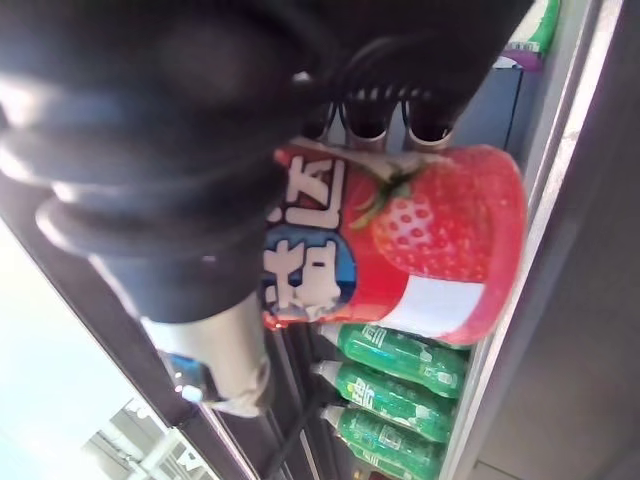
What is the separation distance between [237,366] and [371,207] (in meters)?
0.052

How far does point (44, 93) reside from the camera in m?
0.037

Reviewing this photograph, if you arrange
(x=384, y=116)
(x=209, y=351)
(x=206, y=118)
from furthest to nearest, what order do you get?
(x=384, y=116)
(x=209, y=351)
(x=206, y=118)

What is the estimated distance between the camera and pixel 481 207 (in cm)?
7.7

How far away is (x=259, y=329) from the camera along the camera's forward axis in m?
0.074

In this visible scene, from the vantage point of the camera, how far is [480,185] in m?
0.079

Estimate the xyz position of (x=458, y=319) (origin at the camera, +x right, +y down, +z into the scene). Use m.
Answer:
(0.040, 0.018, 0.083)

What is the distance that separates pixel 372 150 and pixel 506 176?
1.70 inches

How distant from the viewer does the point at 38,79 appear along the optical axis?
35mm

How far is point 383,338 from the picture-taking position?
370mm

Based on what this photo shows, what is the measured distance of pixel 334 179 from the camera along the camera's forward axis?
0.277 feet

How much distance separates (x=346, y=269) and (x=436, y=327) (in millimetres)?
31

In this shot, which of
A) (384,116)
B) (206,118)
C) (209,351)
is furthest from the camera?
(384,116)

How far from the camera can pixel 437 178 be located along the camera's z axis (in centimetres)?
8.1

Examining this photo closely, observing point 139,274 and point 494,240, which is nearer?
point 139,274

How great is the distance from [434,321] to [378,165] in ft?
0.153

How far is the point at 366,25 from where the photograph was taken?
5.2 cm

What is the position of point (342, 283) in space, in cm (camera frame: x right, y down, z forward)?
(0.8, 0.8, 8.1)

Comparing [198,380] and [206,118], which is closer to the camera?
[206,118]

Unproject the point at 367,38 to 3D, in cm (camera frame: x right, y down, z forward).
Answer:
(1.0, -3.9, 5.6)

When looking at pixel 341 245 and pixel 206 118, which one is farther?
pixel 341 245

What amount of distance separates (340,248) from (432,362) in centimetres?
32.8
